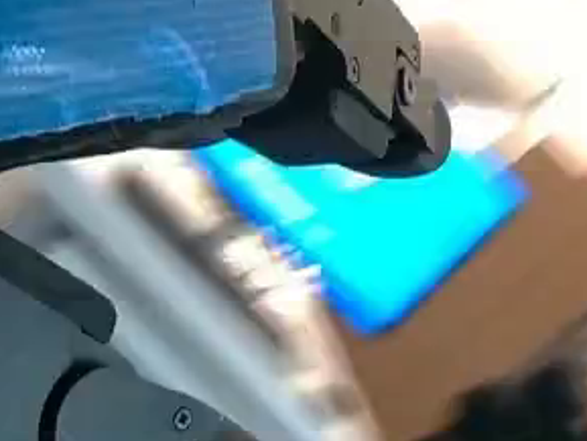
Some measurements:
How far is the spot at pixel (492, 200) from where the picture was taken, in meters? 1.320 meters
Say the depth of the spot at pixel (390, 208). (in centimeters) 131.4 centimeters
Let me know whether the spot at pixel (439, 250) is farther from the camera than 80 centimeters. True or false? true
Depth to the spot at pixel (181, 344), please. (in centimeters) 112.1 centimeters
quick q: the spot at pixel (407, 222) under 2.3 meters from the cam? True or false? true
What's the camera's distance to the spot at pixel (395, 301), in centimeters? 133.3 centimeters
